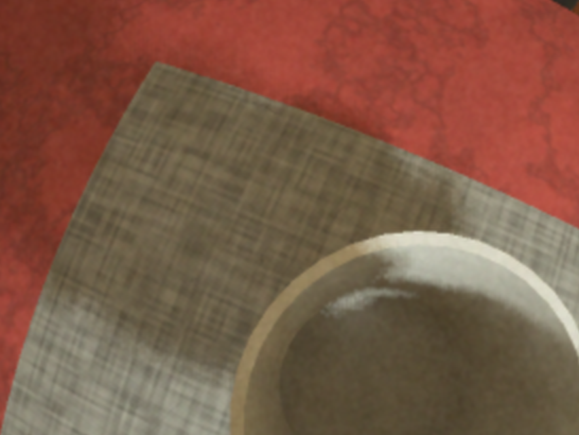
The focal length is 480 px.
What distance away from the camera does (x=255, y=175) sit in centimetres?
22.9

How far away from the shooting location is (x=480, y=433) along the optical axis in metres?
0.153

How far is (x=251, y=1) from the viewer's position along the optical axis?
0.848ft

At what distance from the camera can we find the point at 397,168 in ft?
0.742

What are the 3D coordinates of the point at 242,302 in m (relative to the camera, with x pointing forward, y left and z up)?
(0.213, 0.021, -0.037)

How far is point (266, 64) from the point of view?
246 millimetres

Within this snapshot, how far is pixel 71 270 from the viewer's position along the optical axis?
0.221 metres

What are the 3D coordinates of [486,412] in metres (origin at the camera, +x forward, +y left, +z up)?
(0.155, -0.071, -0.072)

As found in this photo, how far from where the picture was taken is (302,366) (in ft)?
0.656

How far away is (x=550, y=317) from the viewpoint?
101mm
